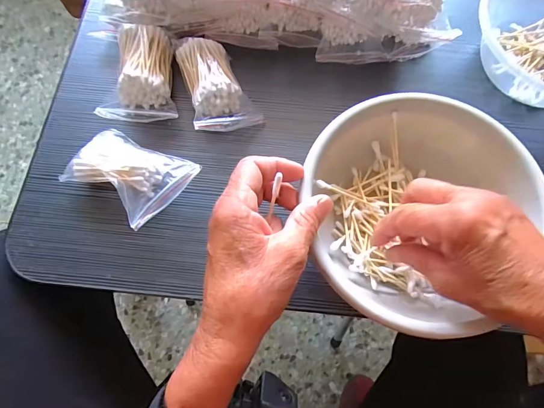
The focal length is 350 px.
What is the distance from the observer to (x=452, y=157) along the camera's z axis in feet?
1.055

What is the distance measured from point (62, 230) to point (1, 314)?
88mm

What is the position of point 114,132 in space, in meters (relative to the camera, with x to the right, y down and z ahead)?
(-0.158, -0.071, 0.348)

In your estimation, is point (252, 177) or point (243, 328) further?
point (252, 177)

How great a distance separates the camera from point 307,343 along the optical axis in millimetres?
757

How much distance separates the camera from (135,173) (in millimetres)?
307

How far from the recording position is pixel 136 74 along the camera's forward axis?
13.02 inches

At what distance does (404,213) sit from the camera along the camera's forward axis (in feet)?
0.799

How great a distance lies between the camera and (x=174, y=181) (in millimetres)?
307

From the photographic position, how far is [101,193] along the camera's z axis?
332mm

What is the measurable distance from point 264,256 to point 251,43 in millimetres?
261

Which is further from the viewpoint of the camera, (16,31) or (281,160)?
(16,31)

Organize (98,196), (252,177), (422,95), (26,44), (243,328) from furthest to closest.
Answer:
(26,44), (98,196), (422,95), (252,177), (243,328)

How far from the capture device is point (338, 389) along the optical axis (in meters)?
0.731

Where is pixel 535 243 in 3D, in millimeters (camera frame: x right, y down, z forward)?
(161, 24, 213)

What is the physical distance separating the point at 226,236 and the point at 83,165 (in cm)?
18.5

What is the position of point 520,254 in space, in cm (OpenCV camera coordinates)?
(14.8, 3.0, 20.7)

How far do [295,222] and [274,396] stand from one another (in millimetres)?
122

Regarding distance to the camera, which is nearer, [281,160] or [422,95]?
[281,160]

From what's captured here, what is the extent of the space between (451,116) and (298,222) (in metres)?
0.171

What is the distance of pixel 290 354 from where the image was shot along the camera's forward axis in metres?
0.750

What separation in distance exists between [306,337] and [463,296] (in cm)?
58.8

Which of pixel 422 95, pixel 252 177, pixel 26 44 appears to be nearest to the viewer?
pixel 252 177
